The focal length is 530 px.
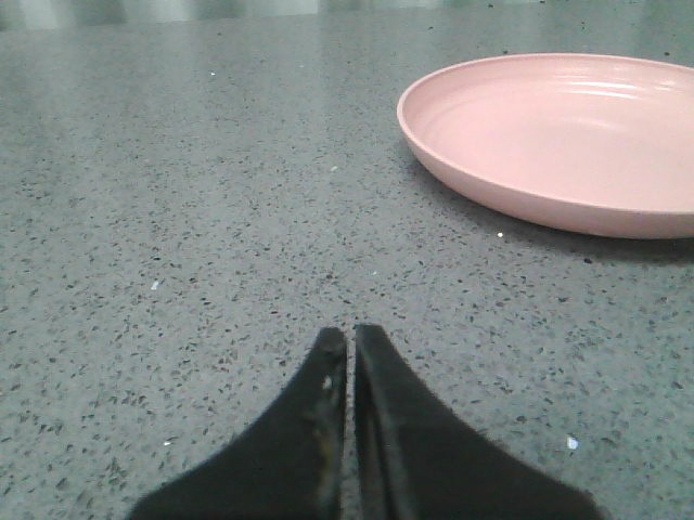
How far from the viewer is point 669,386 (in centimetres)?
16.6

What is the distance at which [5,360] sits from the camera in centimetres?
18.4

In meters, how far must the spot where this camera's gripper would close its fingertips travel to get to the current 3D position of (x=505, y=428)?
0.065

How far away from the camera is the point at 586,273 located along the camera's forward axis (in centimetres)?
21.2

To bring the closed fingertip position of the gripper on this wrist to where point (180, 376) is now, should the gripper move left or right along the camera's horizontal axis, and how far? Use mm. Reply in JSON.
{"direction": "left", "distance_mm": 54}

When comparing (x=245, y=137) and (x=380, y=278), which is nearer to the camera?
(x=380, y=278)

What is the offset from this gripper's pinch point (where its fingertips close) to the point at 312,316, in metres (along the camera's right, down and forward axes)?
(-0.012, -0.004, 0.080)

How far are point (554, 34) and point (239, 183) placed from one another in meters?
0.386

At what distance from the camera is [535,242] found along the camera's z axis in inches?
9.11

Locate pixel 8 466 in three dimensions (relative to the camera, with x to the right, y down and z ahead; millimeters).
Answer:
(-95, 64, 151)

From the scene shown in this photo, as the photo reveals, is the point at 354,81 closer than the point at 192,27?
Yes

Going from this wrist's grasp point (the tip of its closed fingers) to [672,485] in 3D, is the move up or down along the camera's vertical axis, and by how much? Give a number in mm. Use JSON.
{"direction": "down", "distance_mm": 31}

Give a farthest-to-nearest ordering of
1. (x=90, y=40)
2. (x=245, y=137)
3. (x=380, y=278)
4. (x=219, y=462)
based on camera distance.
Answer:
(x=90, y=40), (x=245, y=137), (x=380, y=278), (x=219, y=462)

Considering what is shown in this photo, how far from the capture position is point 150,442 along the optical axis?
15.6cm

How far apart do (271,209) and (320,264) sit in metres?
0.053

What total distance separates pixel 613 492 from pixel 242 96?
1.127 ft

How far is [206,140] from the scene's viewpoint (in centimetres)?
33.3

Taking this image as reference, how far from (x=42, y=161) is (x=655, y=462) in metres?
0.327

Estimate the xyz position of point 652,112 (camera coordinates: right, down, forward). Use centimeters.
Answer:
(18.0, -7.5, 31.9)

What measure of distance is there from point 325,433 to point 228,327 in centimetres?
12.9

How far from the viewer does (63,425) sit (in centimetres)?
16.2

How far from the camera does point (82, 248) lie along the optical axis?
0.238 m

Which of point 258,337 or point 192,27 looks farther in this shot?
point 192,27

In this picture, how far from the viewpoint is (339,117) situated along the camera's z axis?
1.172 feet

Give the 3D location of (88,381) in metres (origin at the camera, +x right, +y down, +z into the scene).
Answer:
(-0.084, 0.047, 0.175)

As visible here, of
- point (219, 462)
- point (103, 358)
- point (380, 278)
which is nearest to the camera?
point (219, 462)

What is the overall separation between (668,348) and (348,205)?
14.5cm
